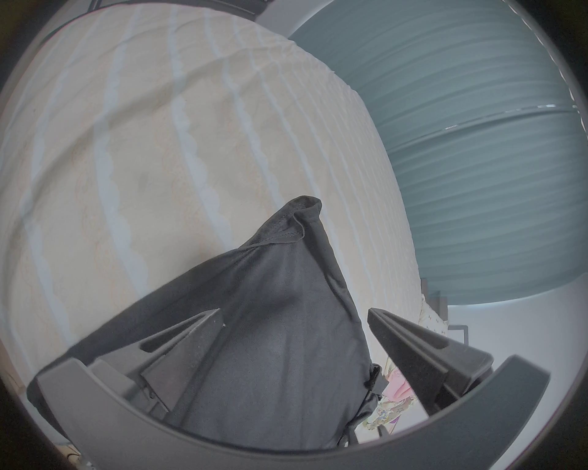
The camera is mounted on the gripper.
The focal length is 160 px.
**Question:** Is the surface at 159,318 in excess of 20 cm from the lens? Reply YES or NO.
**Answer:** NO

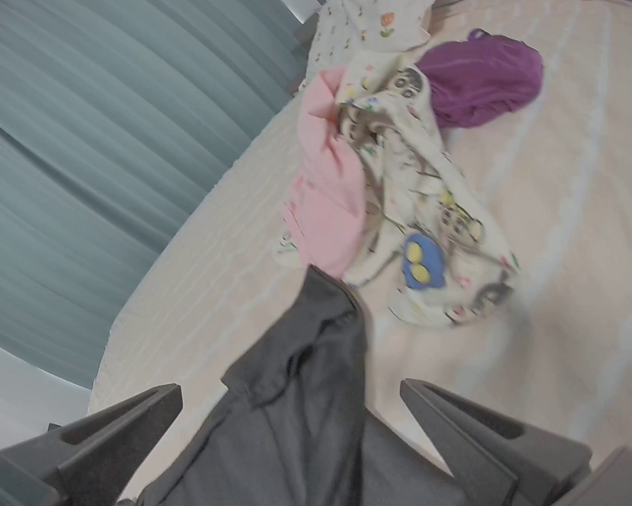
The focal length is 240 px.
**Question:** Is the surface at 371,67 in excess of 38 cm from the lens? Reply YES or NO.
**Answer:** NO

